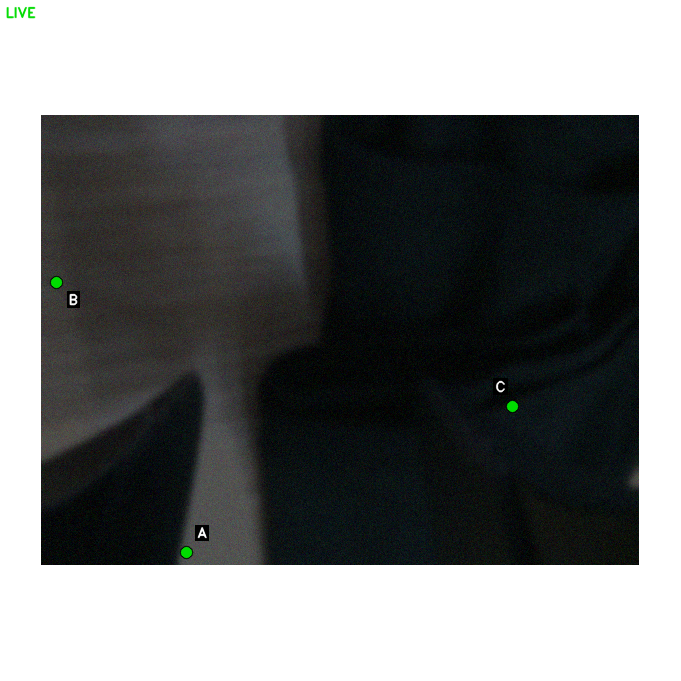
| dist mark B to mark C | 5 inches |
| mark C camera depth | 7 inches |
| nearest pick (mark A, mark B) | mark B |
